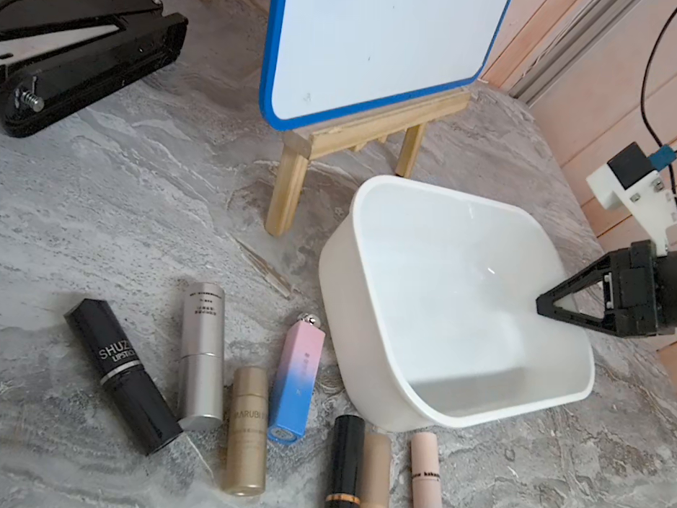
Relative to the camera, the pink gloss seen at (426, 506) sits at a depth of 0.289 metres.
When the spot at (664, 120) and the spot at (282, 496) are compared by camera distance, the farther is the spot at (664, 120).
In camera coordinates, the spot at (426, 483) has a depth of 0.297 metres.
The spot at (544, 222) has a depth from the camera of 0.627 metres.
The spot at (408, 280) has a depth from the camera of 0.403 metres.
The segment joining the spot at (321, 134) and the pink gloss seen at (426, 506) has a length of 0.223 metres.
From the lens, the spot at (414, 377) is about 0.353 metres away.
